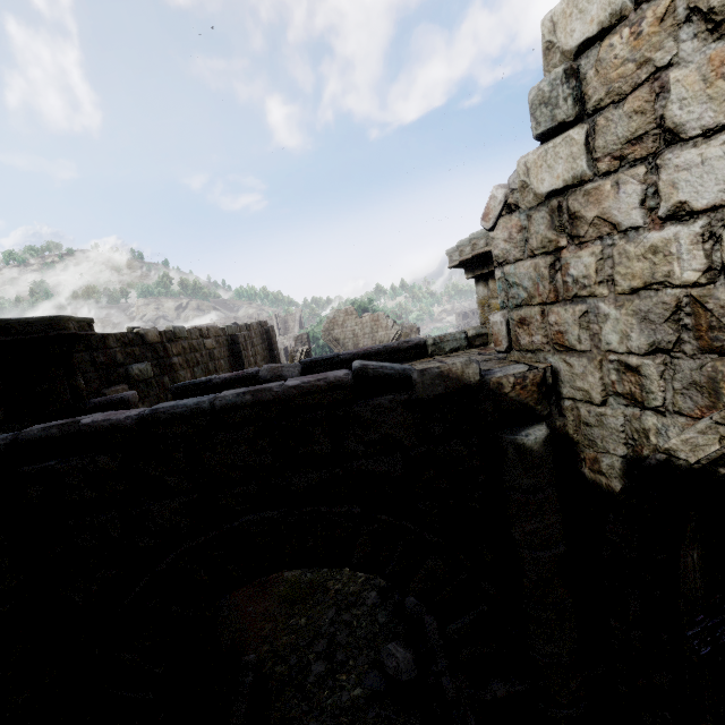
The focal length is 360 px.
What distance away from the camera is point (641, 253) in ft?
7.83

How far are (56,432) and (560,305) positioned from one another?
14.3 ft

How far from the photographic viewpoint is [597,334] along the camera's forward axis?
277 cm

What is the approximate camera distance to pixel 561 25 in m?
2.47

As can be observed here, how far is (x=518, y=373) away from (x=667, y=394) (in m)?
0.99

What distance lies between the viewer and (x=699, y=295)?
2.16 metres

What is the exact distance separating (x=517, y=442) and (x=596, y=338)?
1.01 meters

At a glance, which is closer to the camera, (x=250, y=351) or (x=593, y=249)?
(x=593, y=249)

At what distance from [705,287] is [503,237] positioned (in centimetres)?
160

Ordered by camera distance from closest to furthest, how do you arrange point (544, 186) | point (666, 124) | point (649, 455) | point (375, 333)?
point (666, 124) → point (649, 455) → point (544, 186) → point (375, 333)

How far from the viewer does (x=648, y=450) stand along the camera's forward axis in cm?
262

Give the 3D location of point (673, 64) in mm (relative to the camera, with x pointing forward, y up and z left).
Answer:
(2043, 1682, -1752)

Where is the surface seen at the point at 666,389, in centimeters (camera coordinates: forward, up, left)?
(243, -18, -204)

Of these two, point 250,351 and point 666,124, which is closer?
point 666,124

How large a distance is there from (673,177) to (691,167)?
91 mm

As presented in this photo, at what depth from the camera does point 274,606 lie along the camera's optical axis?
770 cm

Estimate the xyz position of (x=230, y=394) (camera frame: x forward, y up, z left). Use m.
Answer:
(2.95, -0.26, 1.07)

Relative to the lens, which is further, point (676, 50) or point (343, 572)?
point (343, 572)

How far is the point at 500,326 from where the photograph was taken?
3.56 m

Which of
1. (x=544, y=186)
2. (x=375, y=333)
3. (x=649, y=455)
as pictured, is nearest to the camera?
(x=649, y=455)

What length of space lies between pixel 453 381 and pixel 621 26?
250cm

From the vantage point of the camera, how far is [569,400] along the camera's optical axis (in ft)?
10.2

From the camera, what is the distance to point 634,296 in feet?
8.13
